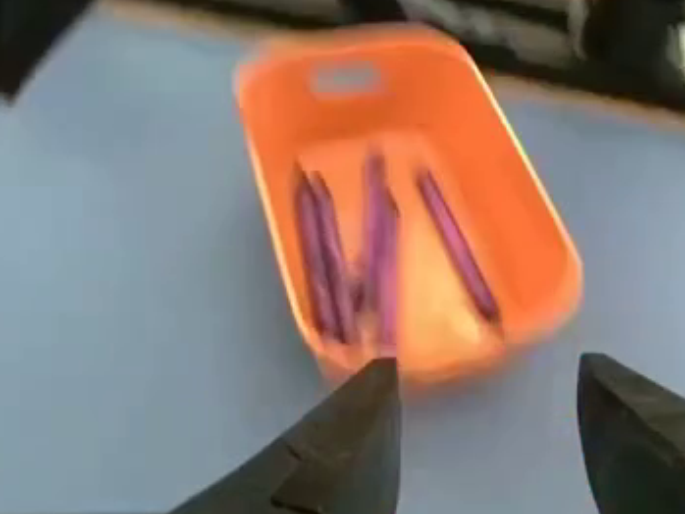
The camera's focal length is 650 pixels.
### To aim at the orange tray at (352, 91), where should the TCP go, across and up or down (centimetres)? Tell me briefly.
Approximately 4.7 centimetres to the left and 3.4 centimetres up.

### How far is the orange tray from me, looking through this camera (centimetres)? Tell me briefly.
About 30.7 centimetres from the camera.

